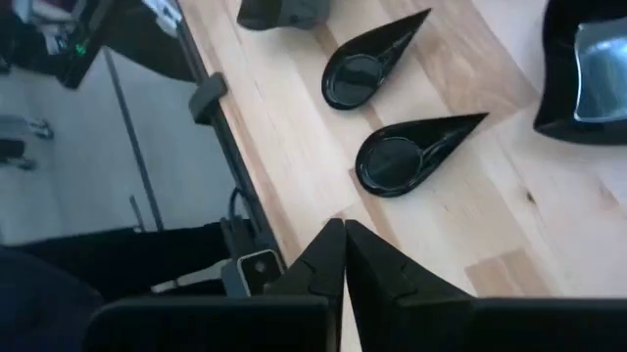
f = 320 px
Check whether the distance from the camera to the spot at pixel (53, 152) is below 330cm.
yes
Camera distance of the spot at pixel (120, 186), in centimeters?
181.2cm
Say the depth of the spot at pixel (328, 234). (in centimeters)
9.4cm
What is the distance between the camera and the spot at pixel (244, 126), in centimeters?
31.0cm
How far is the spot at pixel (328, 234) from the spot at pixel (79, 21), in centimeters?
58.6cm
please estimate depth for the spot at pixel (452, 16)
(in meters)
0.202m
